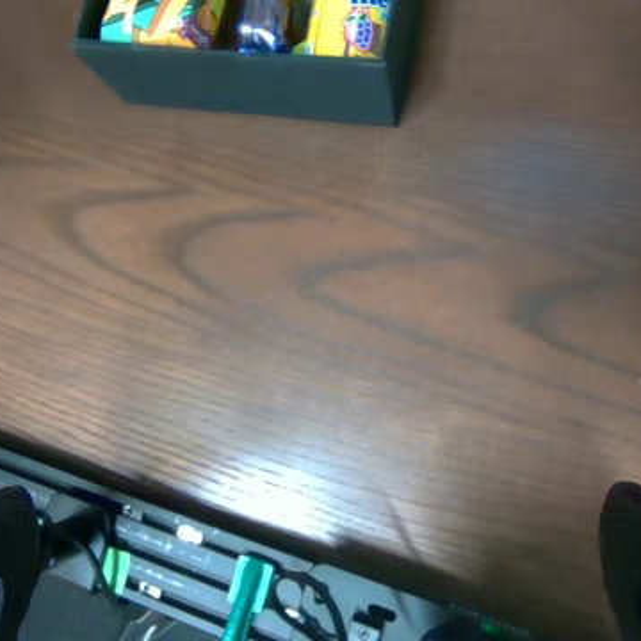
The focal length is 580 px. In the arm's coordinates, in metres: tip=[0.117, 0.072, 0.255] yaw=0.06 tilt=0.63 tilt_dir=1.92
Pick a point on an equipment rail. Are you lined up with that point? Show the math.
Equipment rail: pixel (155, 561)
Going straight down, the gripper lands at: (401, 447)
Gap right in the image ≈ -0.154 m
Gap up in the image ≈ -0.073 m
Image right, in the arm's axes = (cos(yaw), sin(yaw)) = (cos(0.06), sin(0.06)) = (0.998, 0.060)
Image up, in the arm's axes = (-sin(yaw), cos(yaw)) = (-0.060, 0.998)
Move = gap right × image right + gap up × image up = -0.154 × (0.998, 0.060) + (-0.073) × (-0.060, 0.998) = (-0.149, -0.082) m
Goal = tip + move = (0.117, 0.072) + (-0.149, -0.082) = (-0.032, -0.010) m
Distance to move = √((-0.149)² + (-0.082)²) = 0.170 m
Lined up (within 0.02 m)? 0.170 ≥ 0.02, so no
